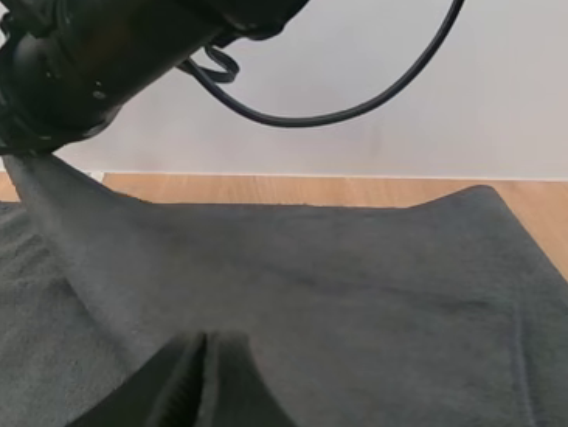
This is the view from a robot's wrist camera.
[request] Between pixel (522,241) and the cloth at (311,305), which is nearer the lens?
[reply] the cloth at (311,305)
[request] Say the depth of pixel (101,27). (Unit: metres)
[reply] roughly 0.239m
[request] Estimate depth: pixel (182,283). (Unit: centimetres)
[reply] roughly 36.0cm
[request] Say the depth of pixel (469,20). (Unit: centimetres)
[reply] roughly 43.0cm
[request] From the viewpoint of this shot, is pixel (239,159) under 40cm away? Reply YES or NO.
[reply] NO
